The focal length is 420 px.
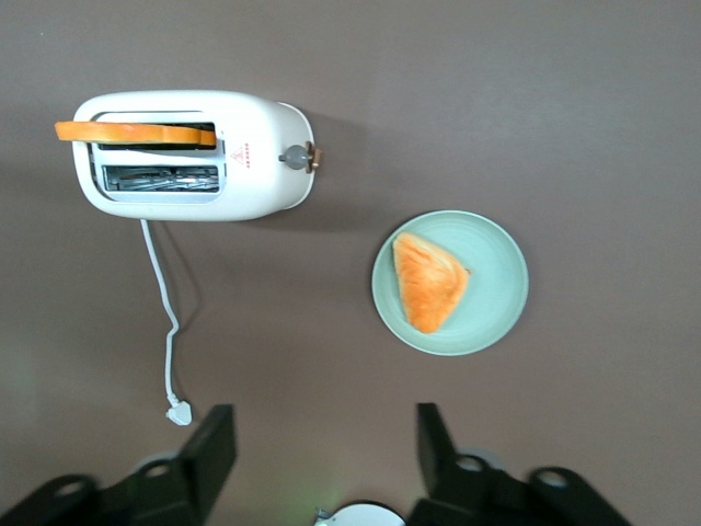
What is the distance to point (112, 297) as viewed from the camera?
660 mm

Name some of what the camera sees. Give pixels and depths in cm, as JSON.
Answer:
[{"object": "toaster", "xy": [192, 153], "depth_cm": 42.3}]

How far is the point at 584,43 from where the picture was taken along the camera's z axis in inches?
19.06

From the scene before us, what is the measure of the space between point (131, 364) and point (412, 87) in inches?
23.72

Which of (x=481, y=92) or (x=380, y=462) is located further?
(x=380, y=462)

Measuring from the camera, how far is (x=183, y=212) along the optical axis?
43.7 cm

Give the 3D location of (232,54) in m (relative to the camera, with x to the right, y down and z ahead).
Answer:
(-0.160, -0.273, 0.546)

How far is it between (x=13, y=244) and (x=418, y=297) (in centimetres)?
64.0

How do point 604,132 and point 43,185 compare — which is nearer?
point 604,132

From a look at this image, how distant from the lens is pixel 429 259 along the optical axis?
0.531m

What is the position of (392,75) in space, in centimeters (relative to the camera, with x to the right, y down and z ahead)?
(4.6, -23.5, 52.3)

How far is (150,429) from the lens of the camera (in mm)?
709

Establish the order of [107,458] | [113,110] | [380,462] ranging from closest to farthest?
1. [113,110]
2. [380,462]
3. [107,458]

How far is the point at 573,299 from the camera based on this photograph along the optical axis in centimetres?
55.4

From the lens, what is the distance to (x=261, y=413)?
668 millimetres

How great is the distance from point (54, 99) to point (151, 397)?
1.560 feet

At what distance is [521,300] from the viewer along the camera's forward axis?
0.549m

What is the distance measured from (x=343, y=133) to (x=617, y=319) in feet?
1.426
